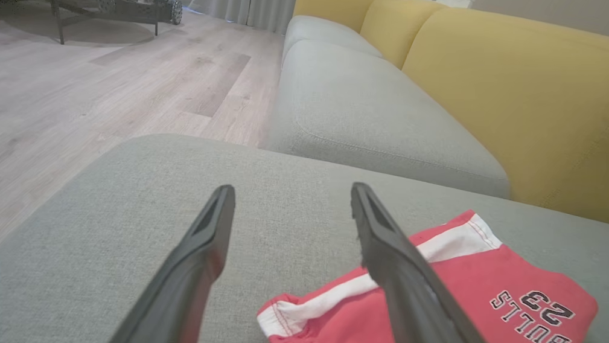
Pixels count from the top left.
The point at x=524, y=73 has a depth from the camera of 79.6 cm.
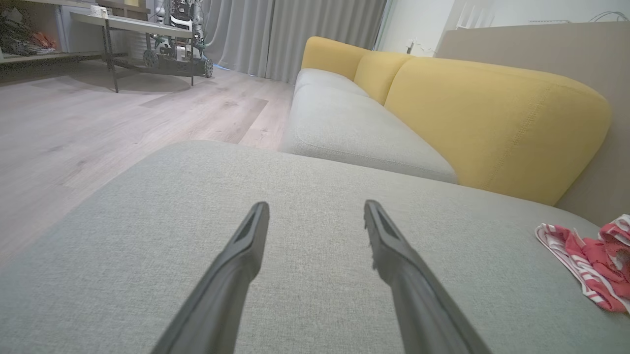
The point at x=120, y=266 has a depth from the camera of 21.5 cm.
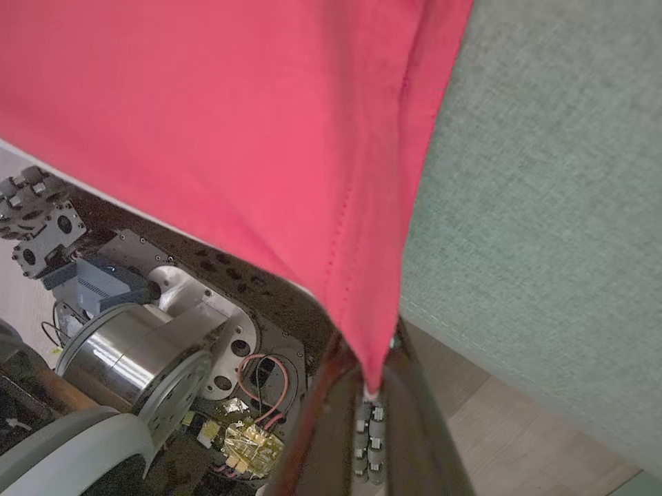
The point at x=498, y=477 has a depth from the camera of 54.4 cm.
